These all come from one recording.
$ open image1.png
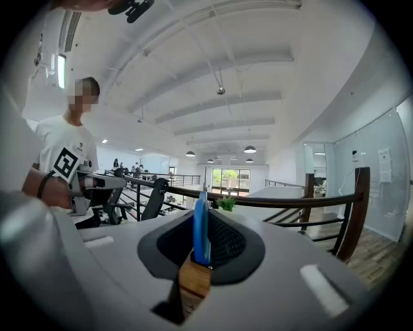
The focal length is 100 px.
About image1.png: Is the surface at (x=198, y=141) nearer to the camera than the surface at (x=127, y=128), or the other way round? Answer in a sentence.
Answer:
Between the surface at (x=127, y=128) and the surface at (x=198, y=141), the one more in the foreground is the surface at (x=127, y=128).
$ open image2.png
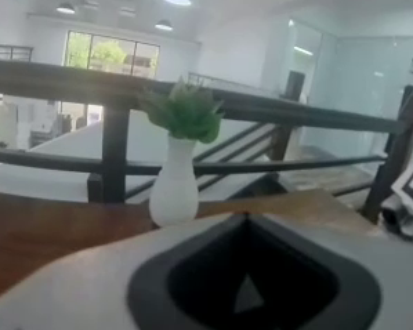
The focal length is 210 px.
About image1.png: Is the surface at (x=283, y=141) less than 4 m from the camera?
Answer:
yes
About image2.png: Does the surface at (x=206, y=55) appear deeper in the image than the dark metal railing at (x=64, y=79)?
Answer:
yes
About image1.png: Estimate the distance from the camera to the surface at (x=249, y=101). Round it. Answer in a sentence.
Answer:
The surface at (x=249, y=101) lies at roughly 2.7 m from the camera.
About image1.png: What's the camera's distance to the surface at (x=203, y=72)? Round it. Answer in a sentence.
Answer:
The surface at (x=203, y=72) appears at a camera distance of 1.9 m.
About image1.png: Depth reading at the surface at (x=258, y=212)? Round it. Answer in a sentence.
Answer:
From where the picture was taken, the surface at (x=258, y=212) is about 1.9 m away.
